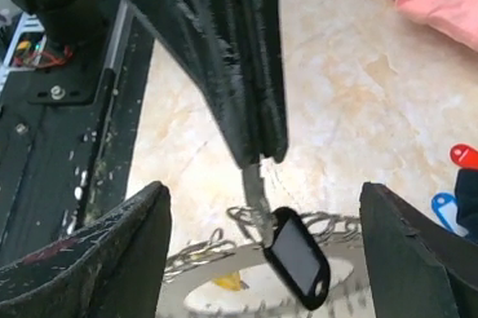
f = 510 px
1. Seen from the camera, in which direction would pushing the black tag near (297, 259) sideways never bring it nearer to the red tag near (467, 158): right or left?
left
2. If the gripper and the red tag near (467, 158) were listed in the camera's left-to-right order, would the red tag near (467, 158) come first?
no
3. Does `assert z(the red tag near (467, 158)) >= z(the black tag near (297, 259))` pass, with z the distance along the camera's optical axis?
yes
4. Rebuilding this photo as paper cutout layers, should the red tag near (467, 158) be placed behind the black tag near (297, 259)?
yes
